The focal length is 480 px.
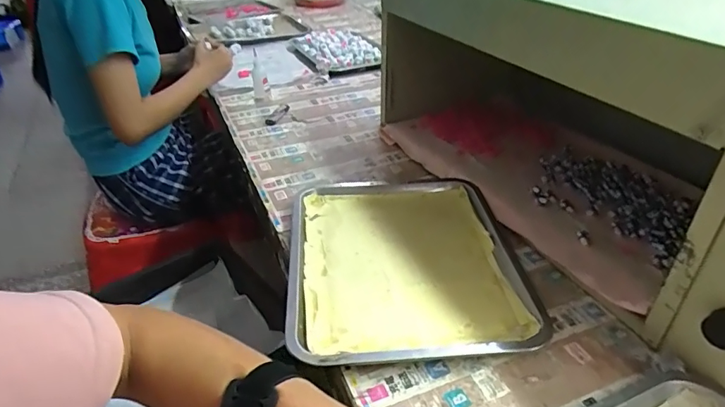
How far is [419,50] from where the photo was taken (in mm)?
830

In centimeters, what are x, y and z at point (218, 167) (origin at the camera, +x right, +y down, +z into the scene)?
(-33.4, -8.3, 111.0)

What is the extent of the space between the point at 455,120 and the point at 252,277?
0.465m

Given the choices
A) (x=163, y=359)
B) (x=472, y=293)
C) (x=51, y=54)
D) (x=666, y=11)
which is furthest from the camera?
(x=666, y=11)

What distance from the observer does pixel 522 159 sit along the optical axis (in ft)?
2.726

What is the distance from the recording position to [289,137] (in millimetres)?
919

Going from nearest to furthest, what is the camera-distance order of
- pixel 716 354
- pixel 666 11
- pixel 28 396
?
pixel 28 396
pixel 716 354
pixel 666 11

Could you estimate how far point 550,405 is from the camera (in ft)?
1.368

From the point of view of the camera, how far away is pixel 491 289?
53.9 cm

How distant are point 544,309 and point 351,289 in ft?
0.693

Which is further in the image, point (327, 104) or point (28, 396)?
point (327, 104)

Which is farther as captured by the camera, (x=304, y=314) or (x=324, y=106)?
(x=324, y=106)

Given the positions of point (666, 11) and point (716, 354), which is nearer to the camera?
point (716, 354)

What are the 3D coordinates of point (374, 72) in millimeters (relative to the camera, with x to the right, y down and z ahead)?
(32, -343, 1245)

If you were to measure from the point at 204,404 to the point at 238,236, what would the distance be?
81.6cm

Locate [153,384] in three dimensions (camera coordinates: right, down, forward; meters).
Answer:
(-0.145, 0.125, 0.330)

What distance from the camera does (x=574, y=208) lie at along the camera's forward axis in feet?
2.170

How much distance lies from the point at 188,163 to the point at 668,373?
989 mm

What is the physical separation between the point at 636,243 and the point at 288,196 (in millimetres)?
476

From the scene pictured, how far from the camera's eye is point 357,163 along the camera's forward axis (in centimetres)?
81.3

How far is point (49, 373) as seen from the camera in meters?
0.242

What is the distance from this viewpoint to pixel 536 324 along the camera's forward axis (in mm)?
473

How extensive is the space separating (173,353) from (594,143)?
0.681 metres
